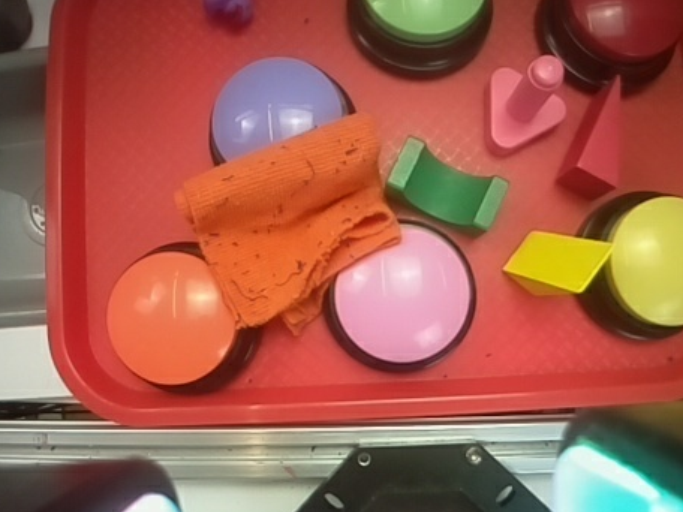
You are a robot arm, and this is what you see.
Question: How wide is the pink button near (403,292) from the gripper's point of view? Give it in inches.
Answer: 3.1 in

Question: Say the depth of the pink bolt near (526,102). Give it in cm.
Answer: 26.1 cm

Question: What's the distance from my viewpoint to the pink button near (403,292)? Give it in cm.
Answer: 25.8 cm

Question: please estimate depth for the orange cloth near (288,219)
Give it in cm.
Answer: 26.2 cm

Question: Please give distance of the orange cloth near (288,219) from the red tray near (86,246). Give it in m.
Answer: 0.130 m

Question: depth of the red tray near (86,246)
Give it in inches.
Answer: 11.4 in

